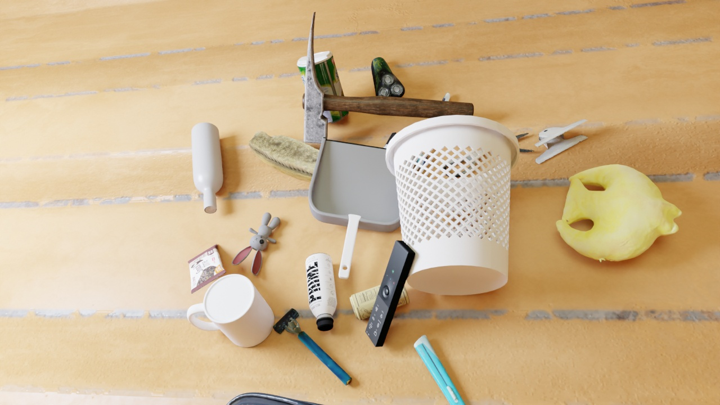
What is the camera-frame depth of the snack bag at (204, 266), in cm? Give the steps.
Edge pixels: (218, 245), (191, 293)
Physical size across the line of sight ~ 8.4 cm
Apparent size = sqrt((218 - 191)**2 + (293 - 245)**2) = 55 px
Focal length ~ 520 px
Distance from the camera = focal length * physical size / apparent size = 520 * 8.4 / 55 = 79.4 cm
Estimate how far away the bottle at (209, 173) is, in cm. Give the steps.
Edge pixels: (203, 122), (211, 213)
Physical size across the line of sight ~ 16.7 cm
Apparent size = sqrt((211 - 203)**2 + (213 - 122)**2) = 91 px
Distance from the camera = focal length * physical size / apparent size = 520 * 16.7 / 91 = 95.4 cm
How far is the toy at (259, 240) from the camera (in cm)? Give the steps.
Edge pixels: (279, 217), (251, 271)
Physical size across the line of sight ~ 9.8 cm
Apparent size = sqrt((279 - 251)**2 + (271 - 217)**2) = 61 px
Distance from the camera = focal length * physical size / apparent size = 520 * 9.8 / 61 = 83.5 cm
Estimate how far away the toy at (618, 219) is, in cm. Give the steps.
Edge pixels: (562, 212), (681, 212)
Physical size across the line of sight ~ 17.1 cm
Apparent size = 681 - 562 = 119 px
Distance from the camera = focal length * physical size / apparent size = 520 * 17.1 / 119 = 74.7 cm
